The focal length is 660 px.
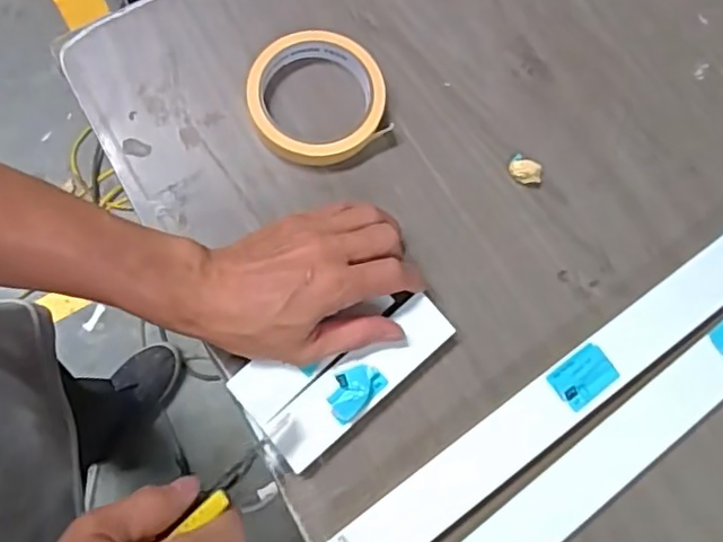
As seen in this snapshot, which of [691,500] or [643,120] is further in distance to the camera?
[643,120]

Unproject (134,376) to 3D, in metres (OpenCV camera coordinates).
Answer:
(-0.422, 0.192, 1.219)

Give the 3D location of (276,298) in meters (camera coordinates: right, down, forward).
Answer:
(-0.050, 0.015, 0.381)

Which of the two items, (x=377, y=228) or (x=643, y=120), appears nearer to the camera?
(x=377, y=228)

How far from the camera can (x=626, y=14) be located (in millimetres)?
524

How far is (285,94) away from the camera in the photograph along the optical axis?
0.482 metres

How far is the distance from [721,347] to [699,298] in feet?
0.106

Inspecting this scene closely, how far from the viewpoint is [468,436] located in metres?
0.429

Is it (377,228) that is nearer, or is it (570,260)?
(377,228)

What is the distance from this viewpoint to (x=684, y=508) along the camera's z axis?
451mm

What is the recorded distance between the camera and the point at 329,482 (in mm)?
428

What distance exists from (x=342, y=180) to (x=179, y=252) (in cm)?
13.4

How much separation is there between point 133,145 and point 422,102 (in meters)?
0.215

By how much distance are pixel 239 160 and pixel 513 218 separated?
0.200 m

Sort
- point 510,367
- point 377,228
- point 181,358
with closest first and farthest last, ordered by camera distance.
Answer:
point 377,228, point 510,367, point 181,358

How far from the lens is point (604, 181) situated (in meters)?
0.496

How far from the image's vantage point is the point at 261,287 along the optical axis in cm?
38.5

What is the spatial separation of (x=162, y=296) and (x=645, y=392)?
0.998 ft

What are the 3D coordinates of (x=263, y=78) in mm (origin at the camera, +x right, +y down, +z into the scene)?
(-72, -142, 467)

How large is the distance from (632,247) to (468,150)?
132mm

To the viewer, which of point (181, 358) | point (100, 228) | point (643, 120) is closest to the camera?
point (100, 228)

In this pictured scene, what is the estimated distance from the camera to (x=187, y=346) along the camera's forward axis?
1.300 m

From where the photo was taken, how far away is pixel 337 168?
1.546 feet
